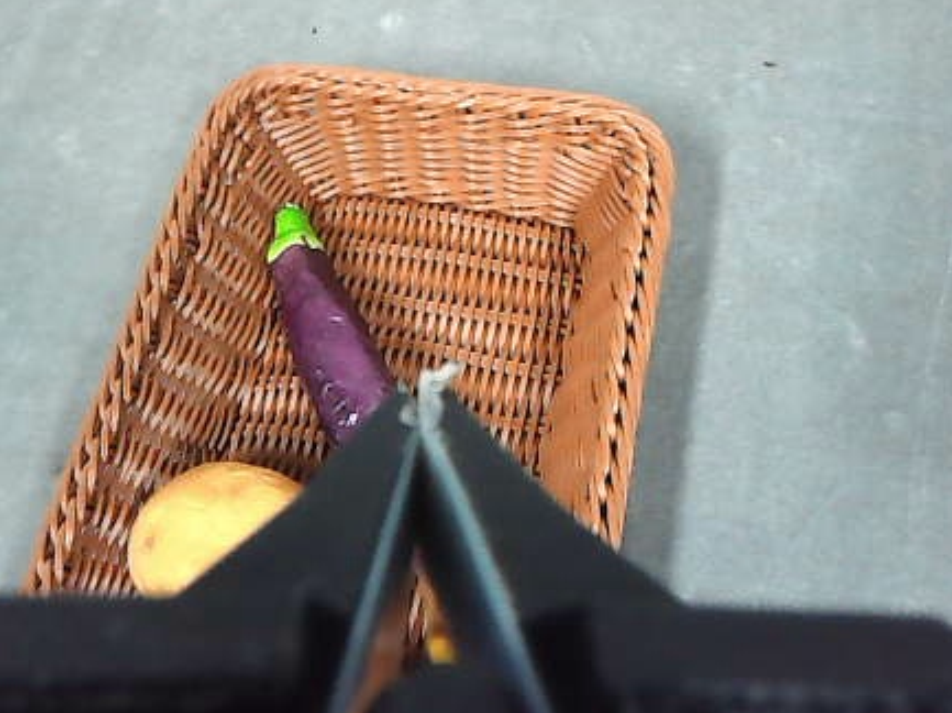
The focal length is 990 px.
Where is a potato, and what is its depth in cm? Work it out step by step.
Location: (207, 520)
Edges: (130, 572), (261, 467)
Span in the image = sqrt((261 - 130)^2 + (572 - 467)^2) = 168 px
True span: about 5.6 cm
Distance from the camera = focal length * true span / span in the image = 990 * 5.6 / 168 = 33.0 cm
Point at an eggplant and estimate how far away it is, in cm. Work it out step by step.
Location: (324, 331)
Edges: (289, 334), (350, 305)
Span in the image = sqrt((350 - 289)^2 + (334 - 305)^2) = 68 px
True span: about 2.7 cm
Distance from the camera = focal length * true span / span in the image = 990 * 2.7 / 68 = 39.3 cm
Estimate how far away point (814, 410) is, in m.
0.39
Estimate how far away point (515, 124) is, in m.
0.40
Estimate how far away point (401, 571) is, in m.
0.10
